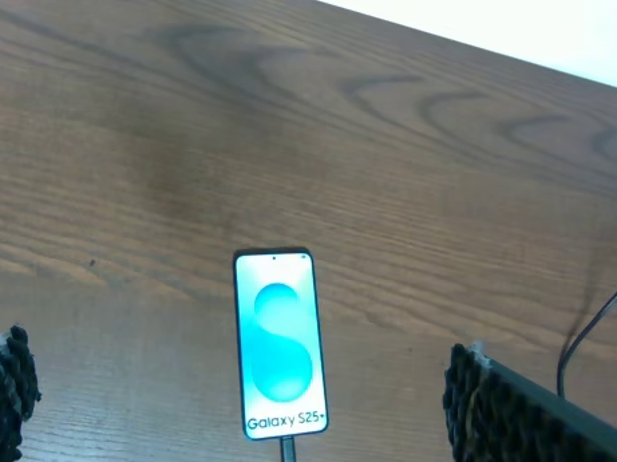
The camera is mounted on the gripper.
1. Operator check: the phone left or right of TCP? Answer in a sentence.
The answer is right.
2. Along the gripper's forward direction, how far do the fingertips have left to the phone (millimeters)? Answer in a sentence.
The phone is 218mm ahead.
